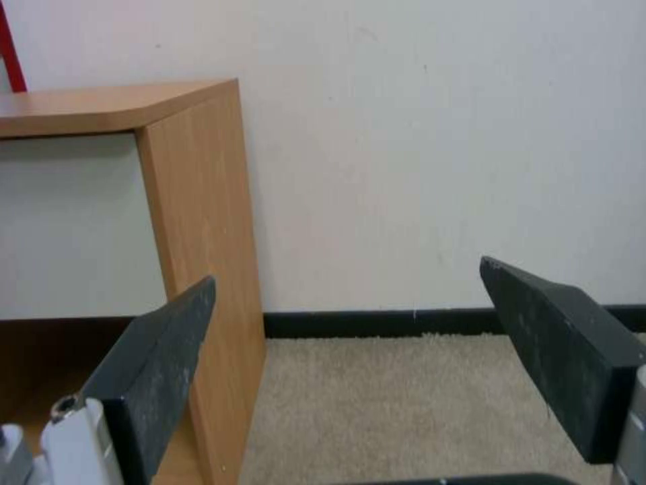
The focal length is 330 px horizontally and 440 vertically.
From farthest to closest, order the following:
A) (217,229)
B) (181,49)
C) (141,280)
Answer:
(181,49) → (217,229) → (141,280)

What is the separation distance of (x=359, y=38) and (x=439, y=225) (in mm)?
340

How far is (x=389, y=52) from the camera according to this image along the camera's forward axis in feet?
2.024

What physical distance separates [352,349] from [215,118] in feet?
1.656

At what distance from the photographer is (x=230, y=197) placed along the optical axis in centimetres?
53.5

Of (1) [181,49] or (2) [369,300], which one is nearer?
(1) [181,49]

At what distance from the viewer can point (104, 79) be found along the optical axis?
62.4 cm

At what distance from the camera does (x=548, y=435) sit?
2.004ft

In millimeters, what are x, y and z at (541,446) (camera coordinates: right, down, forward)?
(396, 278, 593)

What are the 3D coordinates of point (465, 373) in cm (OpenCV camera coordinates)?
(31.4, 21.6, 72.6)

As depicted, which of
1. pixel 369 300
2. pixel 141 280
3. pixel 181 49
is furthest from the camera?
pixel 369 300

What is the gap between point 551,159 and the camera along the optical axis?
682 millimetres

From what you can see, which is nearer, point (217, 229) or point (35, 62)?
point (217, 229)

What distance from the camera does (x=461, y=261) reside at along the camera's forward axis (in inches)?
29.74

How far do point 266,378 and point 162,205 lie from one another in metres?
0.468

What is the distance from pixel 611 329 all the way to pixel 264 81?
0.629m

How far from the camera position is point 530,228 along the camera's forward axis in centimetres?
73.0

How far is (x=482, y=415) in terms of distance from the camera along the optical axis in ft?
2.116

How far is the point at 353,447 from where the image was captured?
0.598 metres

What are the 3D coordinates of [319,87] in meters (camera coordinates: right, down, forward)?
(-0.008, -0.224, 0.634)

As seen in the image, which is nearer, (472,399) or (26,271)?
(26,271)

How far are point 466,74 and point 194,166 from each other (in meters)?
0.519

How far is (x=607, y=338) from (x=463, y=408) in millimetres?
662
